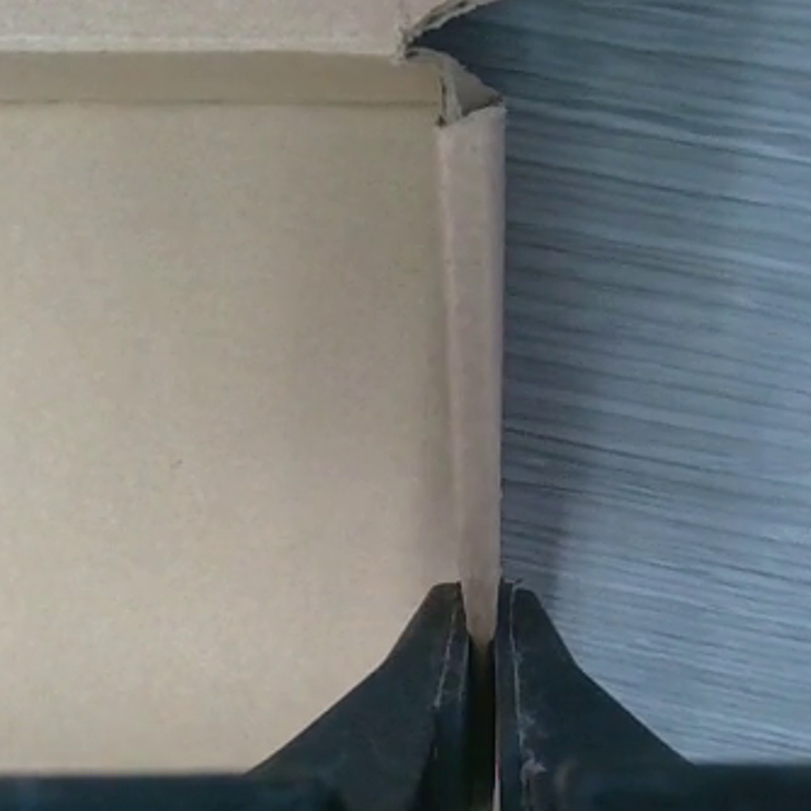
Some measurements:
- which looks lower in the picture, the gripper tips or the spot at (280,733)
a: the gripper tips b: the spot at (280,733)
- b
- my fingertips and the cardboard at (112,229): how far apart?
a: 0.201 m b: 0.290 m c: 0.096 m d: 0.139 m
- c
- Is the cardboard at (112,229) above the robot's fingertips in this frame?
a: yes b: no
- a
